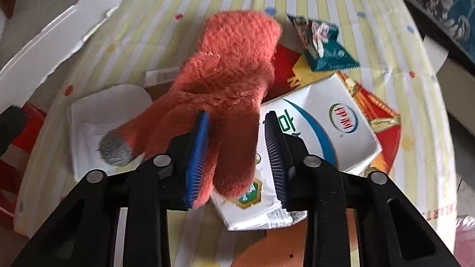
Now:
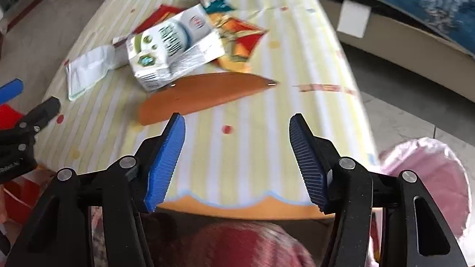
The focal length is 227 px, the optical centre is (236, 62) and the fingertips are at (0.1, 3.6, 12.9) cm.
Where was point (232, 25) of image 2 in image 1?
[364, 104]
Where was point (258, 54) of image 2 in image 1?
[395, 163]
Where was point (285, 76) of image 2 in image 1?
[417, 197]
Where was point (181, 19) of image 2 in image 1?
[310, 103]
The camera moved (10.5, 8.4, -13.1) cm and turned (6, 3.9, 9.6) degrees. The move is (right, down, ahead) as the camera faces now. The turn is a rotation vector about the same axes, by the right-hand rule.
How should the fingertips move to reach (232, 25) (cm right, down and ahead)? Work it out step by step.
Match in image 1: (364, 104)
Lens distortion: too large to triangulate
Depth ≈ 29.8 cm
Right of the camera = (x − centre x) × depth / focal length = (232 − 236) × 29.8 / 227 = -0.5 cm
Down from the camera = (y − centre y) × depth / focal length = (25 − 62) × 29.8 / 227 = -4.9 cm
From the fingertips = (right, down, depth) − fingertips = (-0.5, -4.9, 29.8) − (0.1, 3.6, 12.9) = (-0.6, -8.5, 16.9) cm
Between the fingers? no
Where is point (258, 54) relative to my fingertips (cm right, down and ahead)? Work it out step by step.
Match in image 1: (395, 163)
Lens distortion: too large to triangulate
Depth ≈ 27.5 cm
Right of the camera = (x − centre x) × depth / focal length = (258 − 236) × 27.5 / 227 = 2.7 cm
Down from the camera = (y − centre y) × depth / focal length = (54 − 62) × 27.5 / 227 = -1.0 cm
From the fingertips = (right, down, depth) − fingertips = (2.7, -1.0, 27.5) − (0.1, 3.6, 12.9) = (2.6, -4.6, 14.6) cm
Between the fingers? no
